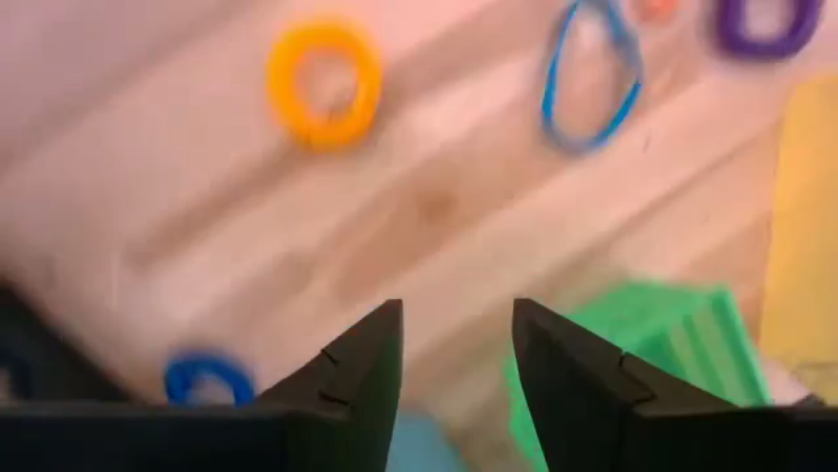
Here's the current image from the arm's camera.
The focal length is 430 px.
Would lining up on the green basket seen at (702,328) mean heading right?

Yes.

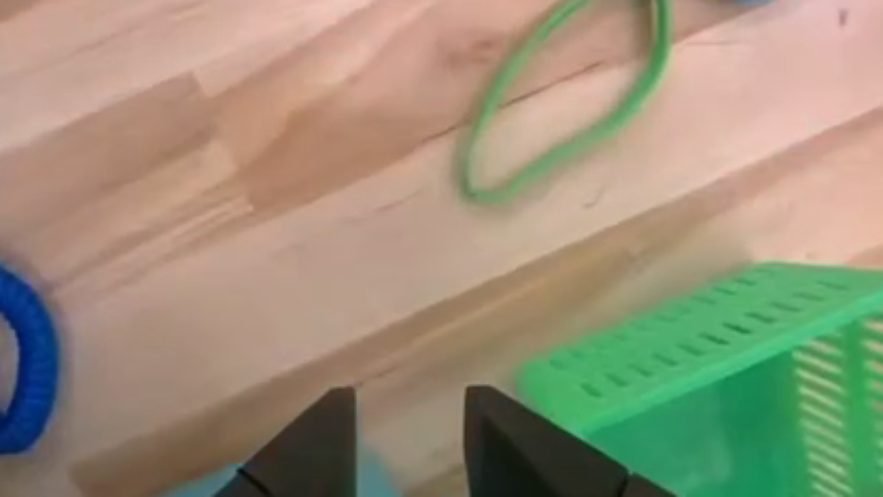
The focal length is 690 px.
Would lining up on the green basket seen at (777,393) mean heading right?

Yes.

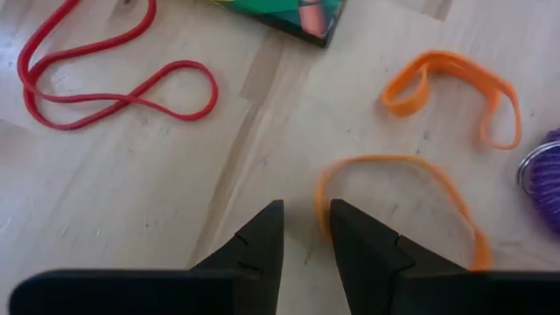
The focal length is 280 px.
Would lining up on the purple coil mean heading right?

Yes.

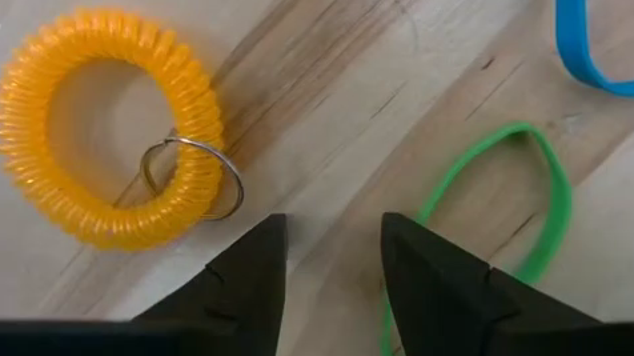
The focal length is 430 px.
Would lining up on the yellow coil mean heading right?

No.

